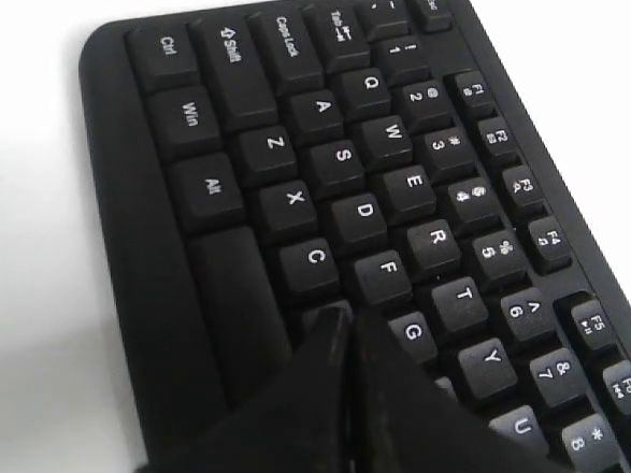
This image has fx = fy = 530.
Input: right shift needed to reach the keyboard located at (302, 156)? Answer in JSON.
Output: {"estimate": false}
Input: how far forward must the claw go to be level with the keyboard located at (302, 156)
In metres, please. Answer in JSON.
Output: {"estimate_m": 0.06}
